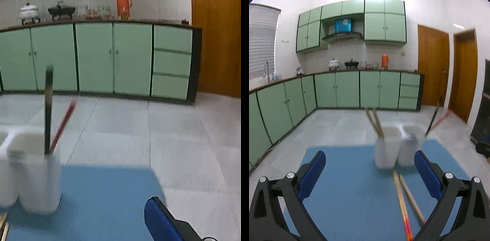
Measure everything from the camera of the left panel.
**Question:** Roughly how much farther back than the spot at (158, 195) is the spot at (165, 116)? Use a full sentence.
**Answer:** Along the depth axis, the spot at (165, 116) lies beyond the spot at (158, 195) by 1.50 meters.

**Question:** Roughly how much farther back than the spot at (151, 213) is the white two-compartment holder at (22, 173)? Use a full sentence.
**Answer:** Along the depth axis, the white two-compartment holder at (22, 173) lies beyond the spot at (151, 213) by 0.16 meters.

**Question:** Roughly how much farther back than the spot at (45, 31) is the spot at (16, 84)? Use a full sentence.
**Answer:** Along the depth axis, the spot at (16, 84) lies beyond the spot at (45, 31) by 0.29 meters.

**Question:** distance between the white two-compartment holder at (22, 173) and the spot at (32, 17)? Use a full sentence.
**Answer:** A string stretched from the white two-compartment holder at (22, 173) to the spot at (32, 17) would measure 2.32 meters.

**Question:** distance camera the spot at (32, 17)
Use a full sentence.
**Answer:** Seen from the camera, the spot at (32, 17) lies at a depth of 2.04 meters.

**Question:** the depth at the spot at (205, 111)? Use a full sentence.
**Answer:** In camera coordinates, the spot at (205, 111) has a depth of 2.07 meters.

